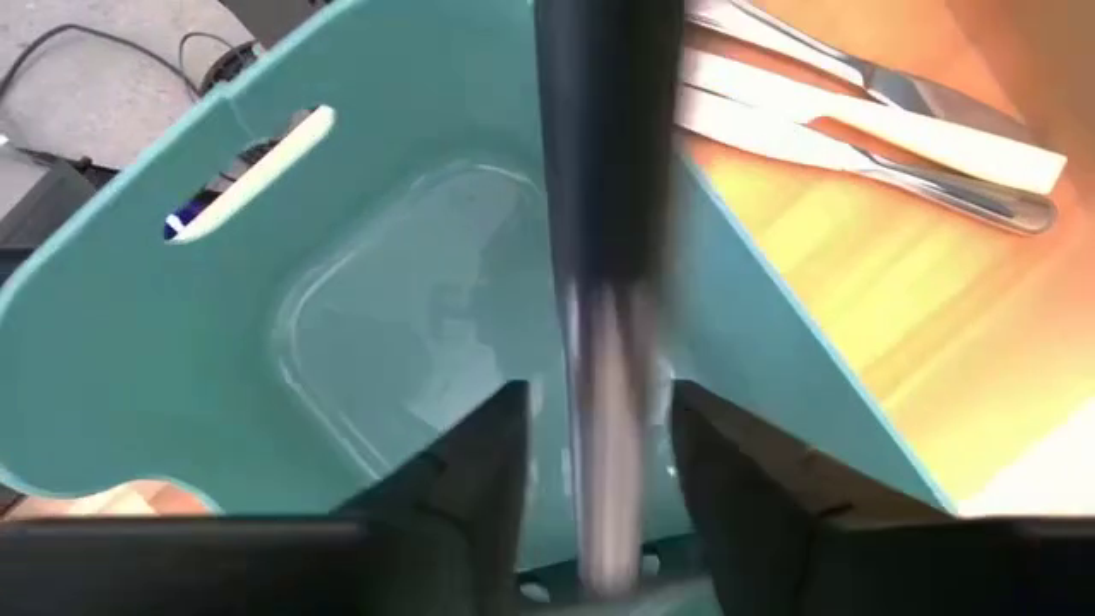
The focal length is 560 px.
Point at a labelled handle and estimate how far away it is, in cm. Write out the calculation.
Pixel: (1017, 211)
Edge pixels: (861, 171), (1054, 219)
Apparent size = √((1054 - 861)² + (219 - 171)²) = 199 px
True size ≈ 9.9 cm
Distance from the camera = focal length × true size / apparent size = 560 × 9.9 / 199 = 27.9 cm
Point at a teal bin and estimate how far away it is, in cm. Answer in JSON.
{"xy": [242, 361], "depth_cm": 22.5}
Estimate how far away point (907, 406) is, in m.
0.276
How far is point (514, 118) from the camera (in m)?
0.203
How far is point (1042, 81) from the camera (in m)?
0.244
